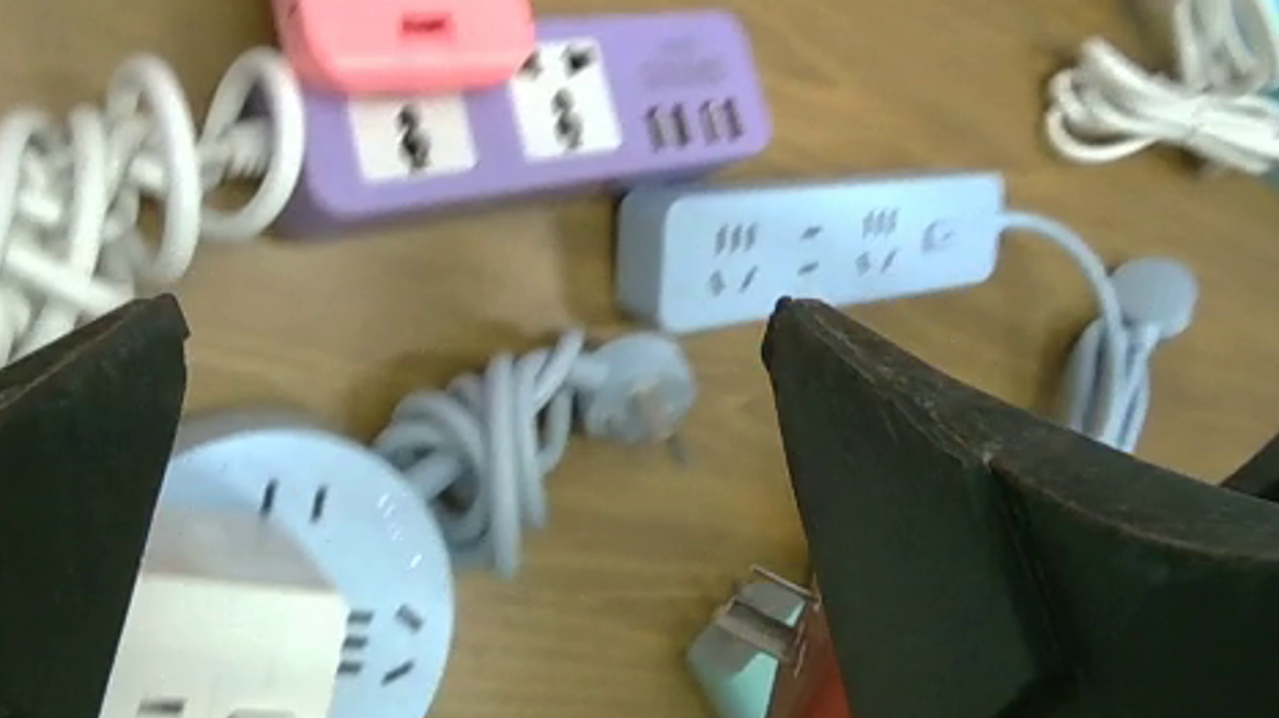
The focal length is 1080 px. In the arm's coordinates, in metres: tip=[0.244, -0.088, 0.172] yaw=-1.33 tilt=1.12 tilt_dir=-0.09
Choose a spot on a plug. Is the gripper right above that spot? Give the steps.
Plug: at (642, 387)
Where the gripper would land: (168, 335)
Error right in the image ~ 0.134 m
Error up in the image ~ -0.016 m
Image right, in the arm's axes = (cos(yaw), sin(yaw)) = (cos(-1.33), sin(-1.33)) = (0.238, -0.971)
Image up, in the arm's axes = (-sin(yaw), cos(yaw)) = (0.971, 0.238)
Move = error right * image right + error up * image up = 0.134 * (0.238, -0.971) + (-0.016) * (0.971, 0.238) = (0.016, -0.134) m
Target = tip + move = (0.244, -0.088) + (0.016, -0.134) = (0.260, -0.222) m
Length of the move = sqrt(0.016**2 + (-0.134)**2) = 0.135 m
Lined up (within 0.02 m)? 0.135 >= 0.02, so no
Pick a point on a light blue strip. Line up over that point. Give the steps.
Light blue strip: at (812, 253)
Where the gripper would land: (168, 335)
Error right in the image ~ 0.205 m
Error up in the image ~ 0.027 m
Image right, in the arm's axes = (cos(yaw), sin(yaw)) = (cos(-1.33), sin(-1.33)) = (0.238, -0.971)
Image up, in the arm's axes = (-sin(yaw), cos(yaw)) = (0.971, 0.238)
Move = error right * image right + error up * image up = 0.205 * (0.238, -0.971) + 0.027 * (0.971, 0.238) = (0.075, -0.193) m
Target = tip + move = (0.244, -0.088) + (0.075, -0.193) = (0.319, -0.281) m
Length of the move = sqrt(0.075**2 + (-0.193)**2) = 0.207 m
Already lined up (within 0.02 m)? 0.207 >= 0.02, so no
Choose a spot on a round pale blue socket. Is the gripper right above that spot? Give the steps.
Round pale blue socket: at (395, 576)
Where the gripper would land: (168, 335)
Error right in the image ~ 0.050 m
Error up in the image ~ -0.062 m
Image right, in the arm's axes = (cos(yaw), sin(yaw)) = (cos(-1.33), sin(-1.33)) = (0.238, -0.971)
Image up, in the arm's axes = (-sin(yaw), cos(yaw)) = (0.971, 0.238)
Move = error right * image right + error up * image up = 0.050 * (0.238, -0.971) + (-0.062) * (0.971, 0.238) = (-0.048, -0.063) m
Target = tip + move = (0.244, -0.088) + (-0.048, -0.063) = (0.196, -0.151) m
Length of the move = sqrt((-0.048)**2 + (-0.063)**2) = 0.079 m
Lined up (within 0.02 m)? 0.079 >= 0.02, so no
